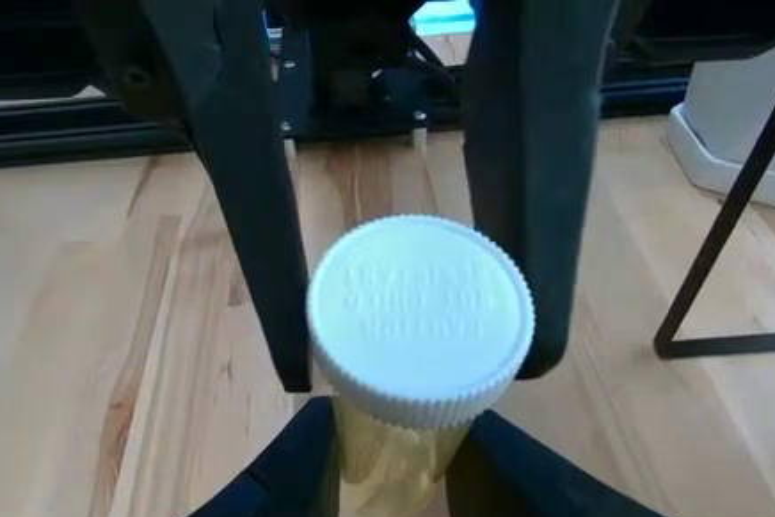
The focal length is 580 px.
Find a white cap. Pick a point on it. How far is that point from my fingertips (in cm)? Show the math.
Where the fingertips would meet: at (395, 418), depth ≈ 10.9 cm
White cap: at (420, 299), depth ≈ 6.6 cm
Ahead = object depth - fingertip depth = 6.6 - 10.9 = -4.3 cm
Right of the fingertips ≈ -0.1 cm
Down from the fingertips ≈ -2.1 cm
Total distance = sqrt(ahead^2 + right^2 + down^2) = sqrt((-4.3)^2 + (-0.1)^2 + (-2.1)^2) = 4.8 cm
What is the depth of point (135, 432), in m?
0.31
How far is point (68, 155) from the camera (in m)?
0.48
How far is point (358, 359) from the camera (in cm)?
6.2
